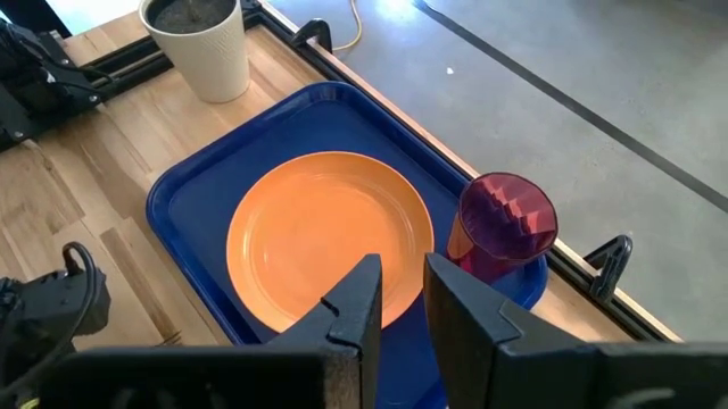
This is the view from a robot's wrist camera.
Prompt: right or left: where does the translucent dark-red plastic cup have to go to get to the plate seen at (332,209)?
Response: left

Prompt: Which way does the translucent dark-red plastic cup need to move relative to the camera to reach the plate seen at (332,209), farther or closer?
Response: farther

